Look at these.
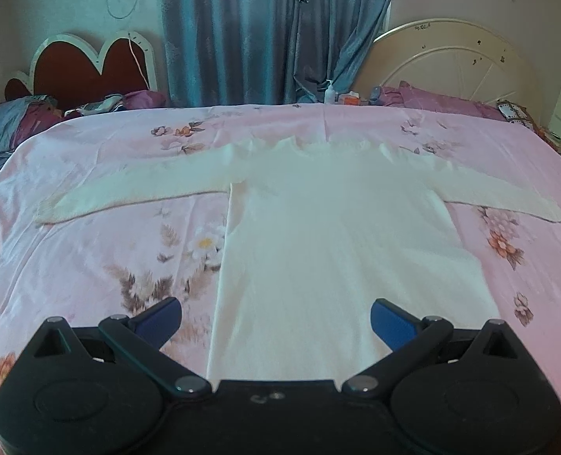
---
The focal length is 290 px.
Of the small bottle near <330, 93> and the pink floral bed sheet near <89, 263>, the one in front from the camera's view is the pink floral bed sheet.
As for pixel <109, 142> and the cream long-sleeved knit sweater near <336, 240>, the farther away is pixel <109, 142>.
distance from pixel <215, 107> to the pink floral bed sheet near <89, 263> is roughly 550 mm
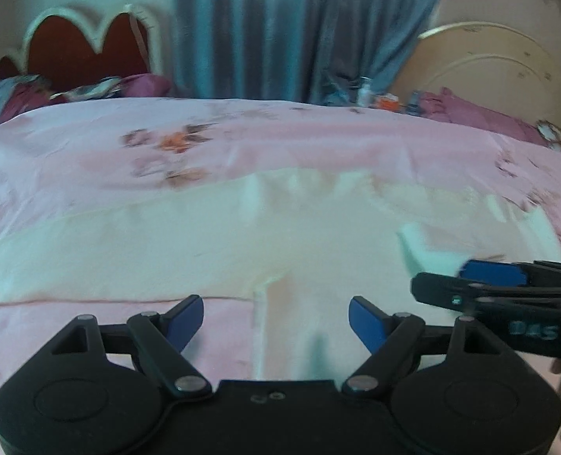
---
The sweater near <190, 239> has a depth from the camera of 258 mm.
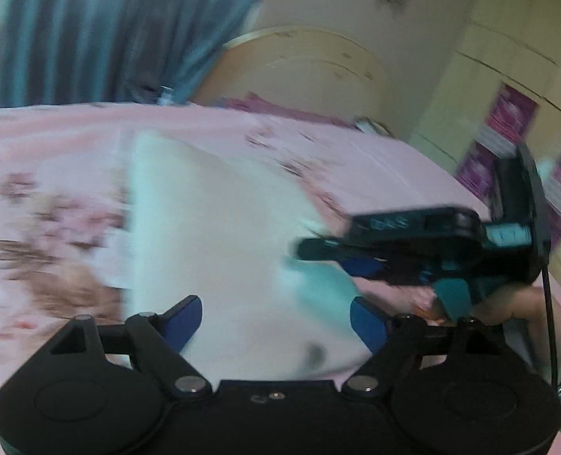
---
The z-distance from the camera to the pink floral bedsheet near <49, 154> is 269 mm.
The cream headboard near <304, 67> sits 1651 mm from the camera.
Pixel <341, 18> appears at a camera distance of 1517 mm.
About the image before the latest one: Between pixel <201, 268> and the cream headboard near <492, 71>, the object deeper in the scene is the cream headboard near <492, 71>.
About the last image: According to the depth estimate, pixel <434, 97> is 2366 mm from the camera.
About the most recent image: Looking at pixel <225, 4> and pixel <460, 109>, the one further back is pixel <460, 109>.
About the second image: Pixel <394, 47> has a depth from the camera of 1200 mm.
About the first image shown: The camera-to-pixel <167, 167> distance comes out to 525 mm.
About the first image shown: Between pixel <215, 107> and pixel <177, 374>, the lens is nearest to pixel <177, 374>.
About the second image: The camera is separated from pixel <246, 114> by 425 mm.
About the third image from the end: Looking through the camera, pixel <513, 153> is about 633 mm away.
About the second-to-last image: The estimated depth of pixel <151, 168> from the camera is 322 mm.
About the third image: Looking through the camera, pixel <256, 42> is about 1414 mm away.
